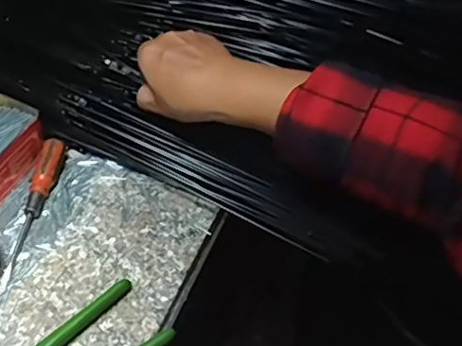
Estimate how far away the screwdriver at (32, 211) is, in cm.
48.9
